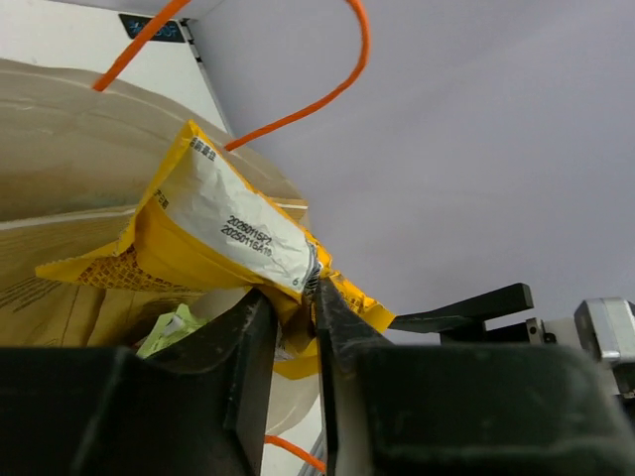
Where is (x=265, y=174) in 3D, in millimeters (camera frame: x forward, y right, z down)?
(239, -27, -42)

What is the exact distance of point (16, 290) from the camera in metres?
0.15

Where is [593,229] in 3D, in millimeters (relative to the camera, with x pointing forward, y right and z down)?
(519, 383, -16)

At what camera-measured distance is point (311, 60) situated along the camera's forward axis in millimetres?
595

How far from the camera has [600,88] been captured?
463mm

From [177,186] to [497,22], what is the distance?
0.53 m

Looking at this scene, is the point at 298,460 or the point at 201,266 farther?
the point at 298,460

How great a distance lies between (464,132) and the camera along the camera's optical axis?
547 millimetres

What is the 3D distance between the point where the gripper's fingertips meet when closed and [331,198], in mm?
527

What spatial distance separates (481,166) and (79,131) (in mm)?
519

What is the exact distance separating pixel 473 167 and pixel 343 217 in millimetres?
221

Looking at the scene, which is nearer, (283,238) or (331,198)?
(283,238)

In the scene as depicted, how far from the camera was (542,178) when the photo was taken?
0.53 m

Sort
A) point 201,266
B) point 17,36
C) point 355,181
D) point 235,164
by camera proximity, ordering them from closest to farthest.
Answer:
point 201,266
point 235,164
point 17,36
point 355,181

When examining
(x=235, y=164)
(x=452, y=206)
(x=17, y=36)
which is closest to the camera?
(x=235, y=164)

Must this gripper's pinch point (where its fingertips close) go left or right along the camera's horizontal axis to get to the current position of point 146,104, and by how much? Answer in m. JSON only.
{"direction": "left", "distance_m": 0.070}

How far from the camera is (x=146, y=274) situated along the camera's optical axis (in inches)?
5.28

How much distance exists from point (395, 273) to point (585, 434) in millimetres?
658

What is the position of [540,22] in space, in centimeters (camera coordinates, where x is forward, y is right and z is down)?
(46.6, 27.9, -26.5)

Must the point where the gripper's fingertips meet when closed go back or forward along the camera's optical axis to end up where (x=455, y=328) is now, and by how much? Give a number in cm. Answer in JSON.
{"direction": "forward", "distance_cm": 19.4}

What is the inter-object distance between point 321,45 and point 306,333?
1.797 feet

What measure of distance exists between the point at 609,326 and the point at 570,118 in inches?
13.59

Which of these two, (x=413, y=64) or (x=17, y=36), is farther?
(x=413, y=64)

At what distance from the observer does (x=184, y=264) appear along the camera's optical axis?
12.6cm

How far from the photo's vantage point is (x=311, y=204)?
686 millimetres

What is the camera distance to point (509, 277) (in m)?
0.59

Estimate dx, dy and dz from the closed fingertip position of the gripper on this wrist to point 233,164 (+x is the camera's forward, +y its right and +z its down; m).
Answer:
(0.079, -0.039, -0.062)
